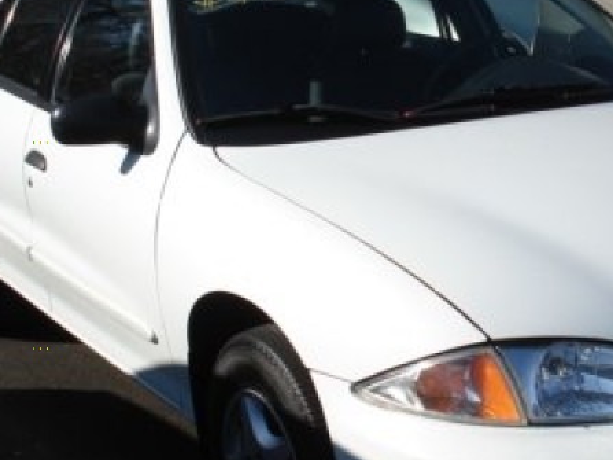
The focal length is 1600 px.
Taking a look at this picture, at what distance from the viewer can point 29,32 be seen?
5506 mm

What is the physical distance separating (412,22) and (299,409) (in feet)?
5.33

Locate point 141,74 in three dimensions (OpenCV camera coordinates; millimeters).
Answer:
(-465, -441, 4595)

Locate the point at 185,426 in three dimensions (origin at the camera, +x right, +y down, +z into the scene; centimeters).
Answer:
(-37, 60, 498)

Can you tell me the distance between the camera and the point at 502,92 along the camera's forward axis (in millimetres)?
4432

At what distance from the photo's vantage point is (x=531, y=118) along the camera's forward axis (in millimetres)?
4272

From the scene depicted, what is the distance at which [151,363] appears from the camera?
4360mm

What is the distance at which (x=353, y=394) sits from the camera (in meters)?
3.32

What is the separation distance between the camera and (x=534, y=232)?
3.53m

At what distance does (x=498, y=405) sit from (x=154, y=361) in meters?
1.40

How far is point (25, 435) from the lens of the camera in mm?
5038

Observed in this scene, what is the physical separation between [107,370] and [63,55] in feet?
3.78

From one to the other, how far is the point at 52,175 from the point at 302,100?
0.94m

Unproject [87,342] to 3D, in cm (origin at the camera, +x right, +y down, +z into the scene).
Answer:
(-65, 33, 486)

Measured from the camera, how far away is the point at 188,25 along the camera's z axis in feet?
14.8

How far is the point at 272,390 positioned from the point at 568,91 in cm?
146

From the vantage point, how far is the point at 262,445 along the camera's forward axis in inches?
145
